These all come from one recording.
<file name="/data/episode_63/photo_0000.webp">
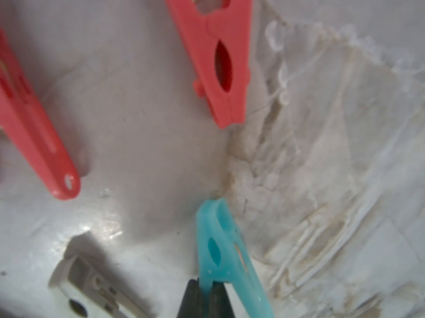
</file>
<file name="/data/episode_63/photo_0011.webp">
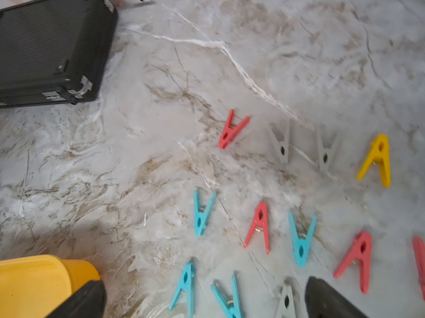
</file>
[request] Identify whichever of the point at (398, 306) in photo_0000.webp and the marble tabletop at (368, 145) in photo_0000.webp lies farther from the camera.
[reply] The point at (398, 306) in photo_0000.webp, it's more distant.
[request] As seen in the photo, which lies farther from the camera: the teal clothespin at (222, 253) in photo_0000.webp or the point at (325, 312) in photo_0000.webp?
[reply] The point at (325, 312) in photo_0000.webp is deeper.
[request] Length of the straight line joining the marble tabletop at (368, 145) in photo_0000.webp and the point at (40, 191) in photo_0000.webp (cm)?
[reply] About 12.7 centimetres.
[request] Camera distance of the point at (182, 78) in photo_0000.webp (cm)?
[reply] Approximately 6.8 centimetres.
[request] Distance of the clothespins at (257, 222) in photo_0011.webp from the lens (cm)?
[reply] Looks like 25.3 centimetres.
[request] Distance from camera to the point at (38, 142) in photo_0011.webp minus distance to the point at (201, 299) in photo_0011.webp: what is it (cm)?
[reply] By about 15.1 centimetres.
